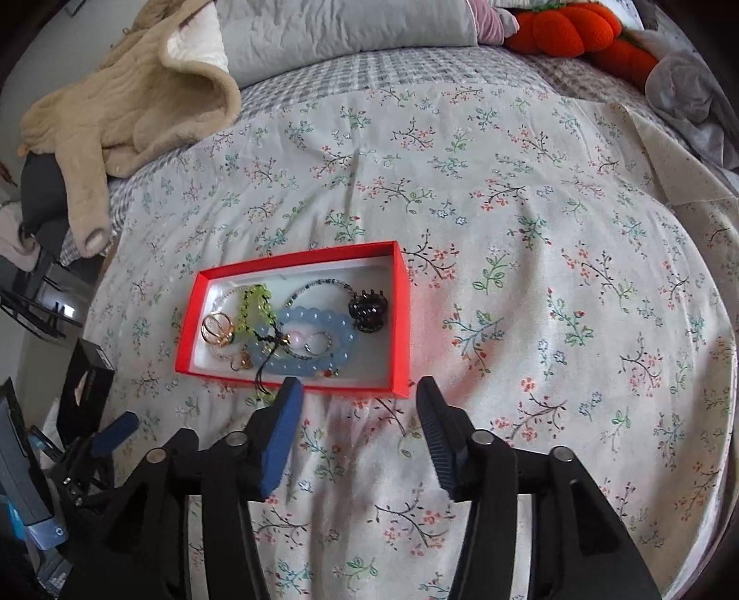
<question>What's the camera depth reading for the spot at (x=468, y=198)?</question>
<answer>Approx. 24.0 cm</answer>
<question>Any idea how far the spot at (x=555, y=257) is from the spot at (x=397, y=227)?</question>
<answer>Approx. 14.3 cm</answer>
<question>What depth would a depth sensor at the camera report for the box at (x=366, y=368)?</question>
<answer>Approx. 16.7 cm</answer>
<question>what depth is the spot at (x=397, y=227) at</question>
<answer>Approx. 24.6 cm</answer>
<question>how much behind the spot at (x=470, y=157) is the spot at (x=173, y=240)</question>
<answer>Approx. 6.8 cm</answer>
